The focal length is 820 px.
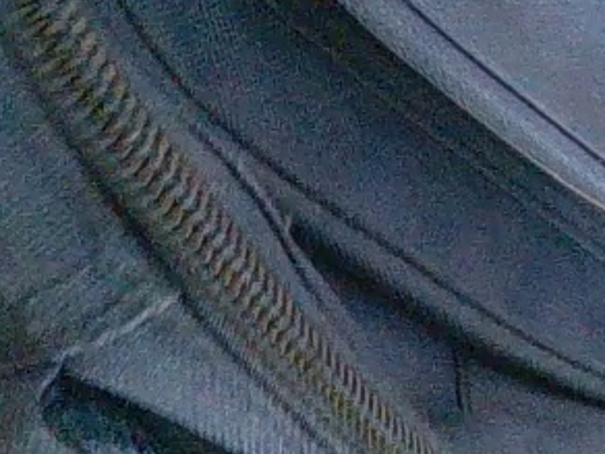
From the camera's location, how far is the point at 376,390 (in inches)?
4.05

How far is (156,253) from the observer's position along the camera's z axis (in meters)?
0.094

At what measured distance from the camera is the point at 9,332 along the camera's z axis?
0.097 metres

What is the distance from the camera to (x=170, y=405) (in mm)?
97

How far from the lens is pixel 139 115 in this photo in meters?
0.092

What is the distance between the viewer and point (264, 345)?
9.8cm

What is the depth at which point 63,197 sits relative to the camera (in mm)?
94

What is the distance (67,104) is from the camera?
3.57 inches

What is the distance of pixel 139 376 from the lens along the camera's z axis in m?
0.096
